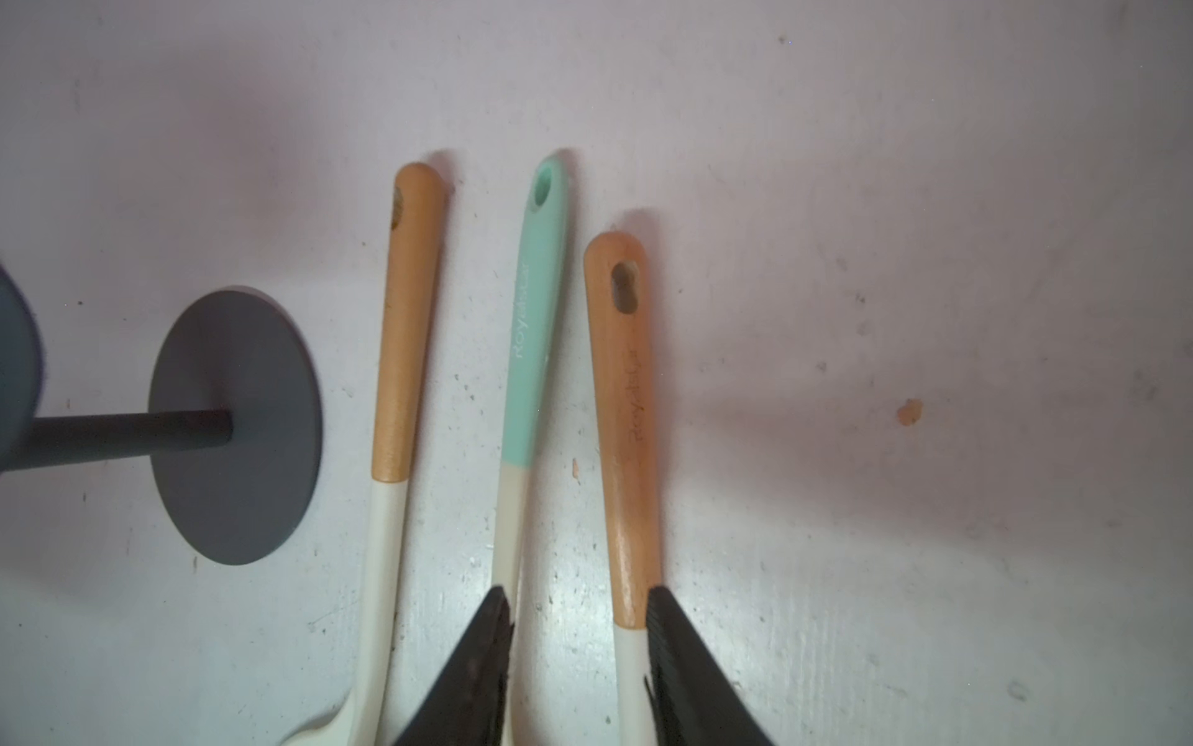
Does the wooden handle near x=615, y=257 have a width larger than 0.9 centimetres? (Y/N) Y.
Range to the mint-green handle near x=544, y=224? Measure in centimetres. It's roughly 15.6 centimetres from the lens.
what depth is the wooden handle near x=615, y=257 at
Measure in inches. Looks like 5.7 inches.
